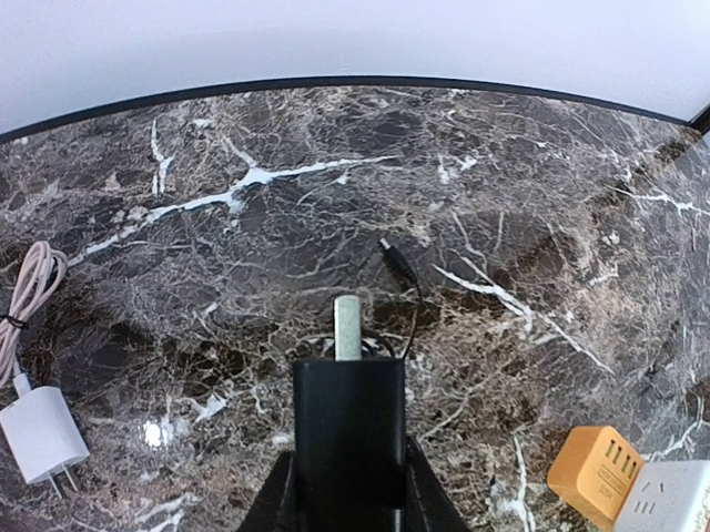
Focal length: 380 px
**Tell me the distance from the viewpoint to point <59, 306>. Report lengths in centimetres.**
19.0 centimetres from the camera.

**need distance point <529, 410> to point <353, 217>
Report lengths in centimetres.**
Just about 17.2 centimetres.

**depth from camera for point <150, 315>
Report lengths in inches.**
Depth: 7.9 inches.

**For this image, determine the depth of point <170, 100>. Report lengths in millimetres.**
Looks like 261 millimetres.

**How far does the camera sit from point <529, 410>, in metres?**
The depth is 0.216 metres.

